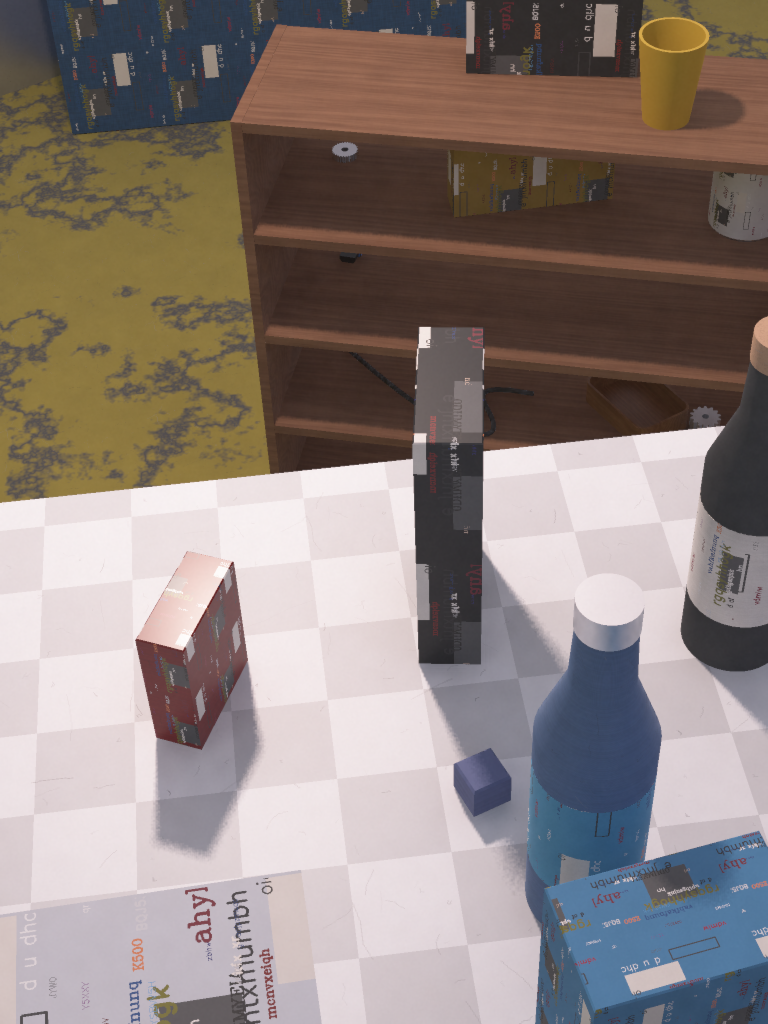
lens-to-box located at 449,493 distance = 88.1 cm.
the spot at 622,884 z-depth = 69.5 cm.
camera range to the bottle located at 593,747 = 74.5 cm.
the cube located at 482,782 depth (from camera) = 89.5 cm.
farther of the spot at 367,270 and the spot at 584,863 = The spot at 367,270.
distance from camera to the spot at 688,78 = 154.6 cm.
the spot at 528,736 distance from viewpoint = 94.4 cm.
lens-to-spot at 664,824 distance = 89.9 cm.
